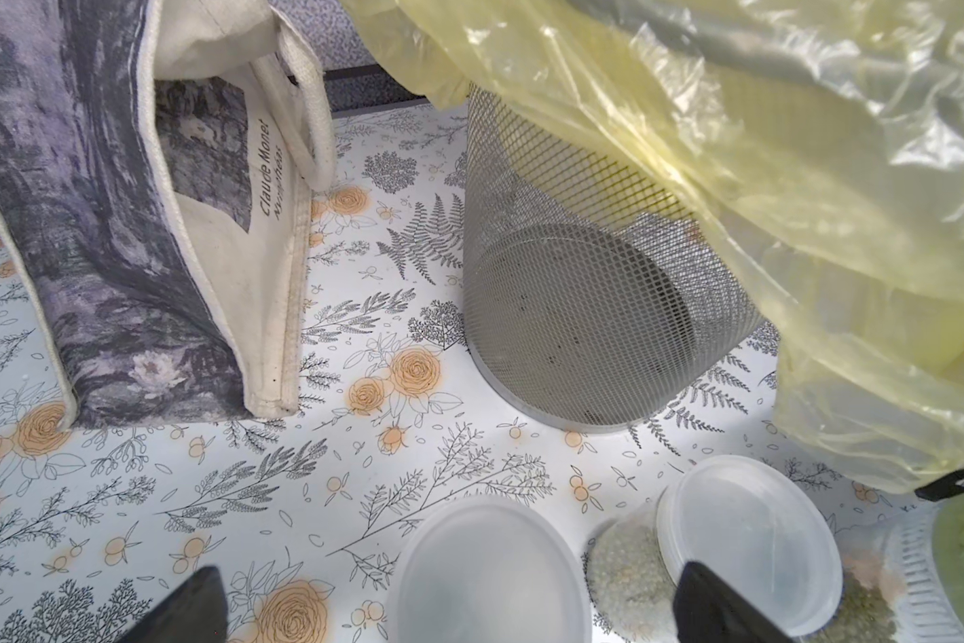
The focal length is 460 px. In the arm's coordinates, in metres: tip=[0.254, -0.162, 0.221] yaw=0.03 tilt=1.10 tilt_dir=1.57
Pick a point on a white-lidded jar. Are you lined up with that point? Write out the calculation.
White-lidded jar: at (491, 611)
Where the gripper would land if lowered straight down: (438, 603)
Error right in the picture ~ 0.014 m
Error up in the picture ~ -0.002 m
Picture right, in the arm's axes = (cos(yaw), sin(yaw)) = (cos(0.03), sin(0.03)) = (1.000, 0.030)
Picture up, in the arm's axes = (-sin(yaw), cos(yaw)) = (-0.030, 1.000)
Move = error right * picture right + error up * picture up = 0.014 * (1.000, 0.030) + (-0.002) * (-0.030, 1.000) = (0.014, -0.002) m
Target = tip + move = (0.254, -0.162) + (0.014, -0.002) = (0.268, -0.164) m
Length of the move = sqrt(0.014**2 + (-0.002)**2) = 0.014 m
Lined up (within 0.02 m)? 0.014 < 0.02, so yes
